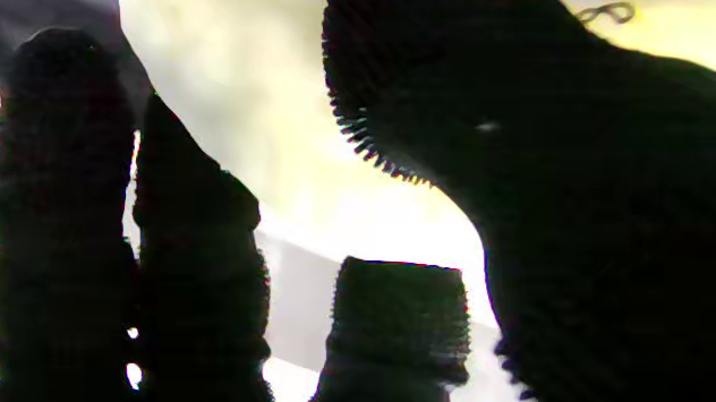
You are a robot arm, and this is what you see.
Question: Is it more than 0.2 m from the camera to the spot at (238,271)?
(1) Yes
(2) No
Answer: 2

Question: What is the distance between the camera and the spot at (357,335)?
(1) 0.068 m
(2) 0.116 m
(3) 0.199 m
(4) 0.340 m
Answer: 2

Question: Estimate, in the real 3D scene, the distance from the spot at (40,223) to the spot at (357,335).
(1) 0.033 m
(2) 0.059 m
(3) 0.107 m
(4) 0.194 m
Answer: 2

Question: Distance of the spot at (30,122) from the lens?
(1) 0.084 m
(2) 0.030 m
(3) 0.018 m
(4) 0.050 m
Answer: 1

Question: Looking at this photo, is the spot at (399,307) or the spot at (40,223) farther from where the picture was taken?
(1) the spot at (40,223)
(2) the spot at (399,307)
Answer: 2

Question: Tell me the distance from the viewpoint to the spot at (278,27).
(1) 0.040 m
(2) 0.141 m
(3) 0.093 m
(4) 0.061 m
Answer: 3

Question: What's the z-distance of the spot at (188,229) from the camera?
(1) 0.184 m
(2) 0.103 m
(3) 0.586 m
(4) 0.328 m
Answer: 2

